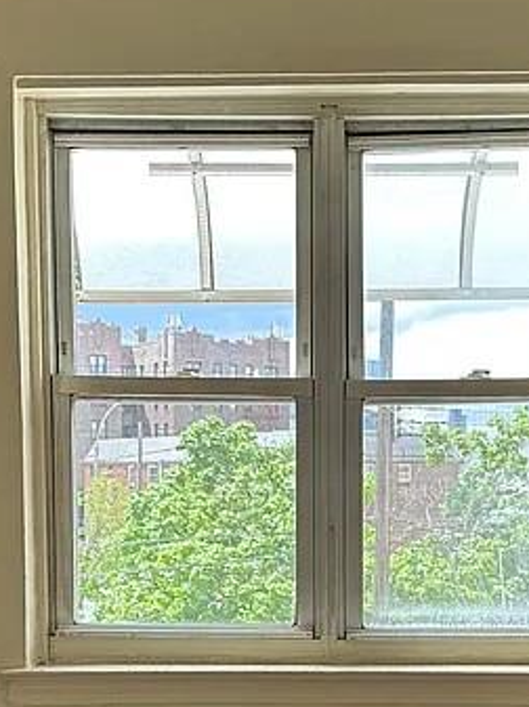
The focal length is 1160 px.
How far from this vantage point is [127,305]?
9.83 feet

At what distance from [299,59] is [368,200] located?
1.23 ft

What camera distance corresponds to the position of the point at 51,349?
2964 millimetres

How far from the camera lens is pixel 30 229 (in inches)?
117

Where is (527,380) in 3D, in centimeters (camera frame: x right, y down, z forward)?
(65, 7, 287)

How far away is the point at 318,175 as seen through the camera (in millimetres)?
2973

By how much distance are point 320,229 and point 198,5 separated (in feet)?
1.91

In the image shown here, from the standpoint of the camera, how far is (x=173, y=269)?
300cm

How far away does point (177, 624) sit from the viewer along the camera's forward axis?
2.88 m

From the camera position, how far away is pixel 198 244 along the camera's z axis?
3005mm

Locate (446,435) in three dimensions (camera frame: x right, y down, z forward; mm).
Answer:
(454, 205, 2897)

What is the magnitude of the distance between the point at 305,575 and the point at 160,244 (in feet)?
2.98

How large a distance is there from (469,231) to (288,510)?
83cm

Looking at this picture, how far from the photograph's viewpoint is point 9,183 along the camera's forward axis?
2871mm

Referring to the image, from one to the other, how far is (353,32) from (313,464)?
3.34 feet

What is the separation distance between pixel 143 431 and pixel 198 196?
61 centimetres

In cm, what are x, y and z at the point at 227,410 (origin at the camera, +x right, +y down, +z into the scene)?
(-9, 15, 295)

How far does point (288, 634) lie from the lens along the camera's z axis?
284 centimetres
